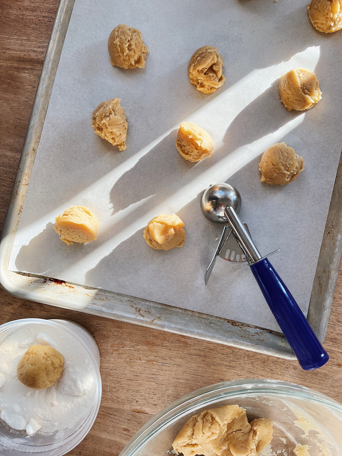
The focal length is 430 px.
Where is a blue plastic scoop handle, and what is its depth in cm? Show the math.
Pixel: (289, 316)
Opposite edges: (258, 261), (318, 366)
Size in the image = √((318 - 258)² + (366 - 261)²) = 121 px
Actual size ≈ 11.4 cm
Depth = focal length × actual size / size in the image = 430 × 11.4 / 121 = 40.5 cm
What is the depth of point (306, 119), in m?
0.502
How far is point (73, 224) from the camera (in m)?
0.472
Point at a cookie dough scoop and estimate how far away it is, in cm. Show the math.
Pixel: (262, 272)
Opposite edges: (207, 189), (319, 366)
Size in the image = √((319 - 207)² + (366 - 189)²) = 209 px
Actual size ≈ 20.2 cm
Depth = focal length × actual size / size in the image = 430 × 20.2 / 209 = 41.6 cm
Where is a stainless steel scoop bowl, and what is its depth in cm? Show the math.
Pixel: (220, 202)
Opposite edges: (204, 215), (235, 189)
Size in the image = √((235 - 204)² + (215 - 189)²) = 40 px
Actual size ≈ 4.6 cm
Depth = focal length × actual size / size in the image = 430 × 4.6 / 40 = 49.4 cm
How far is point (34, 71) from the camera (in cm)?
51.5
